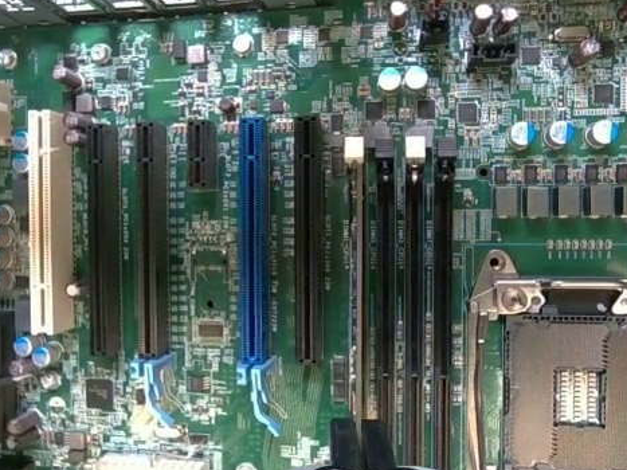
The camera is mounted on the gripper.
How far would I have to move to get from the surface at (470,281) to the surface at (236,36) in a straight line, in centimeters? ~12.7 centimeters
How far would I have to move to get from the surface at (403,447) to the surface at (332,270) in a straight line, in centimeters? ~7.0 centimeters
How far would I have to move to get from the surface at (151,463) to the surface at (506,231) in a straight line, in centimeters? ~16.3 centimeters
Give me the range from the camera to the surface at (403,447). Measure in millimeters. It's roughly 194 millimeters from the lens.
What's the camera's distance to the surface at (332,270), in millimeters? 199 millimeters or so.
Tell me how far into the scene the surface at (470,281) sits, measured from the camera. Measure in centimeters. Its depth is about 19.2 centimeters.
